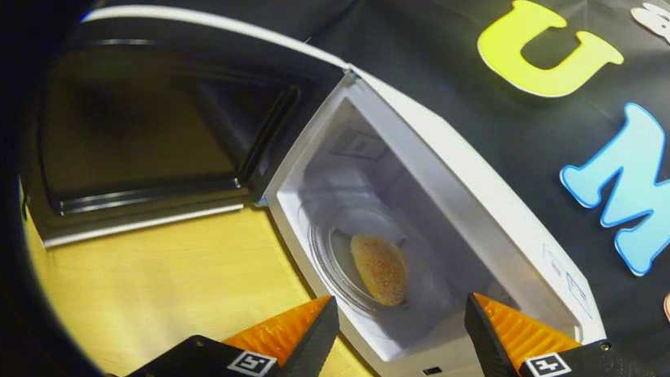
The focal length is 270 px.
What is the distance between point (582, 224) and the orange crumbed oval food at (379, 268), measured point to point (centimeters)? Somewhere around 41.7 centimeters.
Which is closer to where the photo was taken from, point (233, 231) or point (212, 165)? The nearer one is point (212, 165).
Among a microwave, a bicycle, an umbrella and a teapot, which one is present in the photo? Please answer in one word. Microwave
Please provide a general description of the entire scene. A white microwave oven stands with its door open on a light wooden surface, and an oval, golden-brown item rests on the glass turntable inside. Two orange gripper fingers with black-and-white markers extend from the bottom of the view. Behind the microwave is a black backdrop decorated with colorful cut-out letters.
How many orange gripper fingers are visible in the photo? Two fingers
Report the depth value at the orange crumbed oval food at (379, 268). I need it in centimeters. It's about 31.5 centimeters away.
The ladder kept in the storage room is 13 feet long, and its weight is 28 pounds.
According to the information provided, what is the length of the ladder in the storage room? 13 feet
